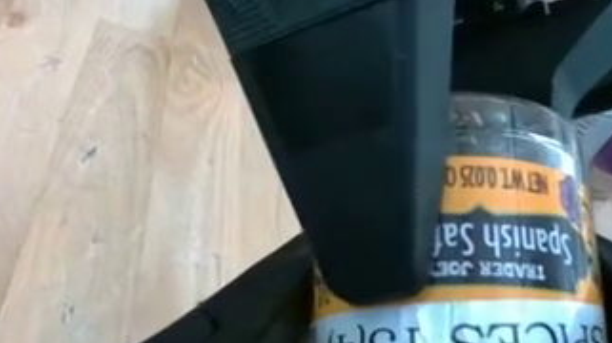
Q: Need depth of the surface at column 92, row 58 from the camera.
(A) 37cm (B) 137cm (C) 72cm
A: A
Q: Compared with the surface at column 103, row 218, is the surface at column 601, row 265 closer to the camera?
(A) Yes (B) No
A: A
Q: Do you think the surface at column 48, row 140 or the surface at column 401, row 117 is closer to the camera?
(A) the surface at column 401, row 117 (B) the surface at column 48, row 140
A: A
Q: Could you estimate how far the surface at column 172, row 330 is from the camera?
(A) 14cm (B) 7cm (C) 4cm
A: B
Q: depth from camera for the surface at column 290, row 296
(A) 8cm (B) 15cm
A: A
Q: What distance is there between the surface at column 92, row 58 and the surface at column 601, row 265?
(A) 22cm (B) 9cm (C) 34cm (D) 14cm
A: C
